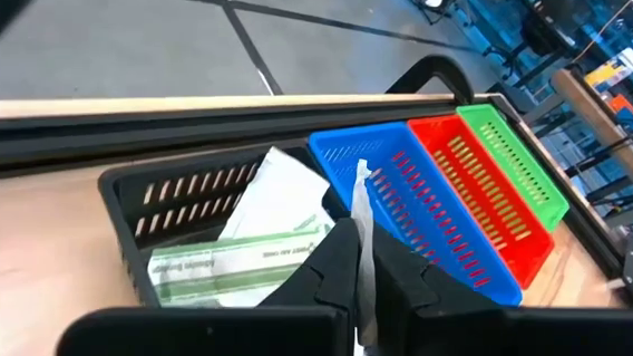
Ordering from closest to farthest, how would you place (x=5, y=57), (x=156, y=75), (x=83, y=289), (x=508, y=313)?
1. (x=508, y=313)
2. (x=83, y=289)
3. (x=5, y=57)
4. (x=156, y=75)

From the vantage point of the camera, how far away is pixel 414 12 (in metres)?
3.818

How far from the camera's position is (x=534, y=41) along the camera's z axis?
3.534 m

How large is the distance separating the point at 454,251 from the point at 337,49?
2.310 m

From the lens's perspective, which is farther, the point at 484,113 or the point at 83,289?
the point at 484,113

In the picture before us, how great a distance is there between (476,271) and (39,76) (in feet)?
4.565

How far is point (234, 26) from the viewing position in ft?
6.206

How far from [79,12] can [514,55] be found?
154.81 inches

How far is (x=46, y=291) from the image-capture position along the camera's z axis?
151 millimetres

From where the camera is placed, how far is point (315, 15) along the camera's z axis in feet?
8.196

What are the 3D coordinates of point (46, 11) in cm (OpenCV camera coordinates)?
(-96.9, -59.6, 129.6)

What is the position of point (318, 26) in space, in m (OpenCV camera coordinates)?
(0.013, -1.029, 2.433)

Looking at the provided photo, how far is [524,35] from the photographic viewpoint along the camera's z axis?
3.603 meters

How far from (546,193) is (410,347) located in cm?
44.5

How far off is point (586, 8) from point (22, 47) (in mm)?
4371

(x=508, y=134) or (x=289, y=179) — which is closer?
(x=289, y=179)

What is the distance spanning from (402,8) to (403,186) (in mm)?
3921

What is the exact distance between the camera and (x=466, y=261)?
0.876 ft

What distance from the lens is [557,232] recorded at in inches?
19.64

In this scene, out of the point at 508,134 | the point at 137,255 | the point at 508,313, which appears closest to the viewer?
the point at 508,313

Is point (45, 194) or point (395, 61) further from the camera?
point (395, 61)

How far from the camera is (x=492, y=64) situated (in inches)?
159.31

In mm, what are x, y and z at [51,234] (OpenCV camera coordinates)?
(-118, 25, 163)
